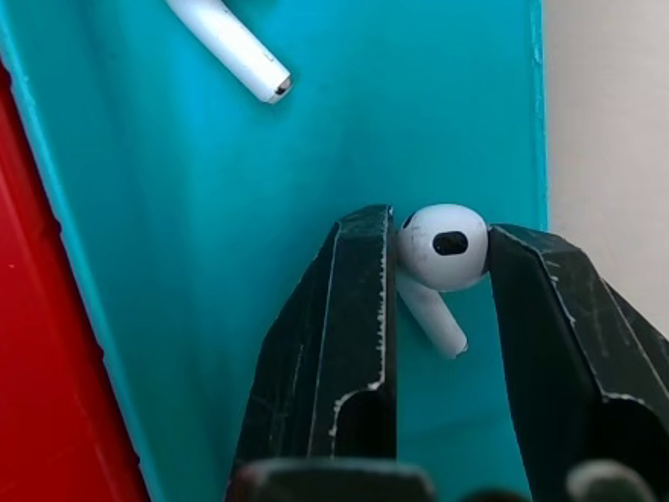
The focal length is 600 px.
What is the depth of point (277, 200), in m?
0.099
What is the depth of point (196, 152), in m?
0.092
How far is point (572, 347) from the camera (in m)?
0.065
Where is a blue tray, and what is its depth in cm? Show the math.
Pixel: (196, 193)
Edges: (51, 200), (541, 34)
Size in pixels = √((541 − 51)² + (200 − 34)²) = 517 px
True size ≈ 7.8 cm
Depth = focal length × true size / size in pixels = 600 × 7.8 / 517 = 9.1 cm
